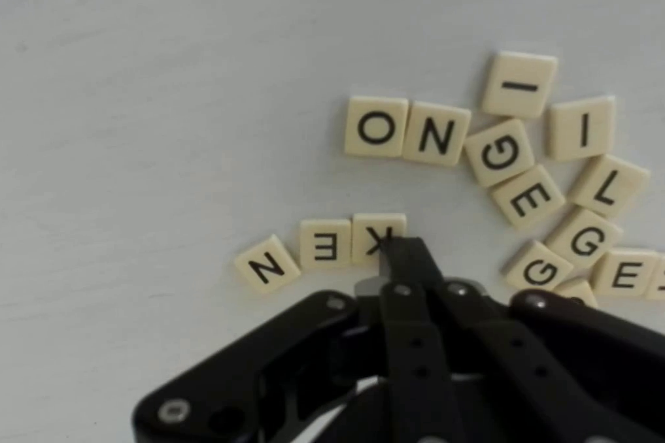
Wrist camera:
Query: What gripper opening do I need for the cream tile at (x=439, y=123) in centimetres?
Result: 1.9
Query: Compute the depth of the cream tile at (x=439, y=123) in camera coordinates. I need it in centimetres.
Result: 15.2
